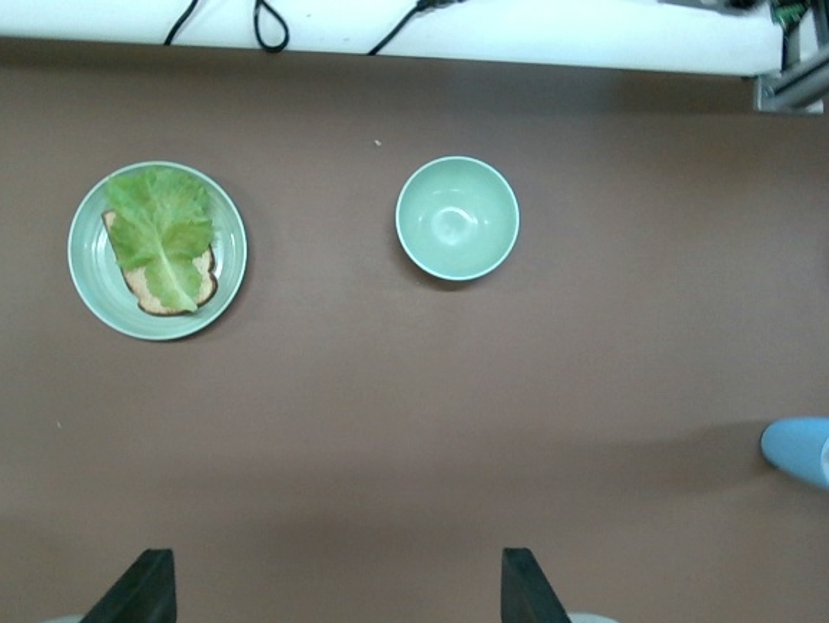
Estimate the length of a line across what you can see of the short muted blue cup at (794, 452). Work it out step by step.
Real span: about 6.6 cm
Edge pixels: (794, 418), (794, 475)
Apparent span = 475 - 418 = 57 px
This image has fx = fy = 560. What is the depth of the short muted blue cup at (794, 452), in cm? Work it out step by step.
Depth = focal length * real span / apparent span = 560 * 6.6 / 57 = 64.8 cm
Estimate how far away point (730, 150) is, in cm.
66.6
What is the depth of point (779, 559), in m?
0.671
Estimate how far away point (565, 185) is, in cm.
66.0
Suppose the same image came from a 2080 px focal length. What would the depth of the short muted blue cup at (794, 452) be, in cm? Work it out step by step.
Depth = focal length * real span / apparent span = 2080 * 6.6 / 57 = 240.8 cm
